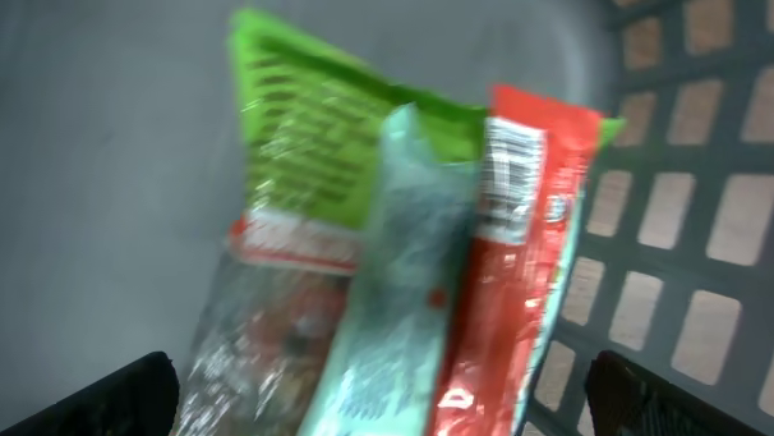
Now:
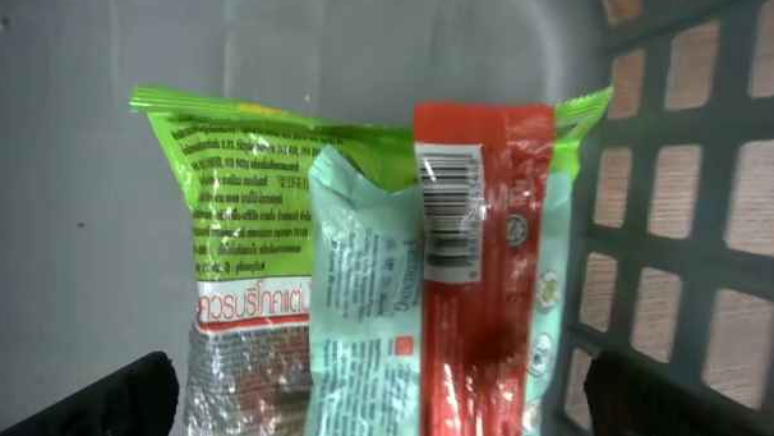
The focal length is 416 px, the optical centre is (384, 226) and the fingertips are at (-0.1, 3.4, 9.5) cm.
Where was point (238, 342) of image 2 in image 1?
[273, 276]
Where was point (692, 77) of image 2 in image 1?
[694, 120]
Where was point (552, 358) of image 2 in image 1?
[546, 336]
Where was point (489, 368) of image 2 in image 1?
[511, 327]
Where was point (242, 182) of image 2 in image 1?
[311, 122]
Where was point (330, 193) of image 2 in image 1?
[400, 147]
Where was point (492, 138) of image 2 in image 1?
[554, 128]
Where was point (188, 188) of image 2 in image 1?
[248, 117]
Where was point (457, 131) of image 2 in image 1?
[530, 115]
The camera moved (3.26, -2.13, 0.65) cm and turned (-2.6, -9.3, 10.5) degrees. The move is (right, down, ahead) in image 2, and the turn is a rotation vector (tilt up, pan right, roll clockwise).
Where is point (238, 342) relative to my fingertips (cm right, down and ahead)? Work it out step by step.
Same point in image 1: (273, 276)
Lens distortion: small
With the camera's turn undone = (273, 276) rotated by (2.6, 9.3, -10.5) degrees = (352, 269)
Disparity in x = 352 - 238 = 114 px
Pixels from centre = 352 - 384 = -32 px
Depth = (focal length * move right - pixels from centre * move ahead) / disparity = (416 * 3.26 - (-32) * 0.65) / 114 = (1356.16 - (-20.8)) / 114 = 1376.96 / 114 = 12.1 cm
Right of the camera = (x - centre x) * depth / focal length = (238 - 384) * 12.1 / 416 = -4.2 cm
Down from the camera = (y - centre y) * depth / focal length = (342 - 226) * 12.1 / 416 = 3.4 cm
Offset = (right, down, depth) - fingertips = (-4.2, 3.4, 12.1) - (-0.1, 3.4, 9.5) = (-4.1, 0.0, 2.6) cm
Is that point where the fingertips would close? no
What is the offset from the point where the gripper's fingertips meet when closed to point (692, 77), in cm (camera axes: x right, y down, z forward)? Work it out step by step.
Same point in image 1: (694, 120)
Lens distortion: small
With the camera's turn undone = (694, 120) rotated by (2.6, 9.3, -10.5) degrees = (789, 11)
Disparity in x = 789 - 692 = 97 px
Pixels from centre = 789 - 384 = 405 px
Depth = (focal length * move right - pixels from centre * move ahead) / disparity = (416 * 3.26 - 405 * 0.65) / 97 = (1356.16 - 263.25) / 97 = 1092.91 / 97 = 11.3 cm
Right of the camera = (x - centre x) * depth / focal length = (692 - 384) * 11.3 / 416 = 8.4 cm
Down from the camera = (y - centre y) * depth / focal length = (77 - 226) * 11.3 / 416 = -4.0 cm
Offset = (right, down, depth) - fingertips = (8.4, -4.0, 11.3) - (-0.1, 3.4, 9.5) = (8.5, -7.4, 1.8) cm
Is that point where the fingertips would close? no
